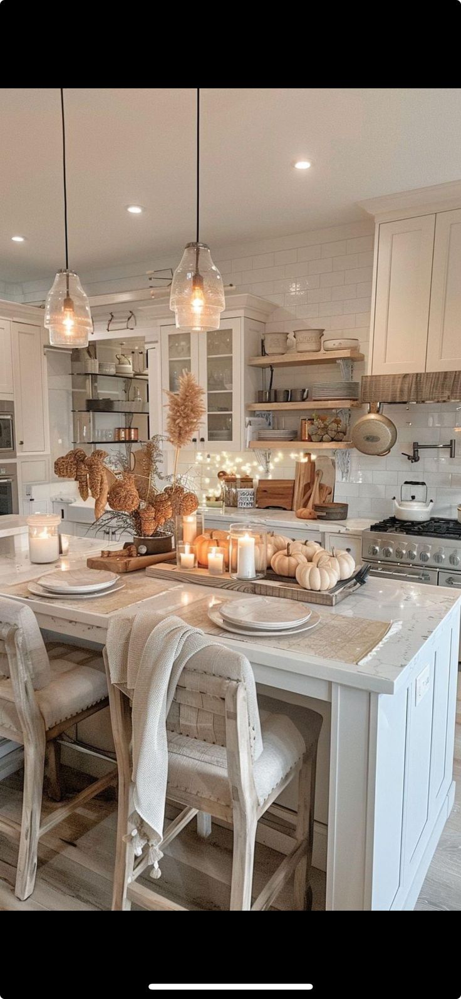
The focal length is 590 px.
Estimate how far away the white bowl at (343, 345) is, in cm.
389.3
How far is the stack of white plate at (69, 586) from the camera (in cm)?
205.3
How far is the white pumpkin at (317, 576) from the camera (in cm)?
192.3
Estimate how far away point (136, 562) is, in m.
2.359
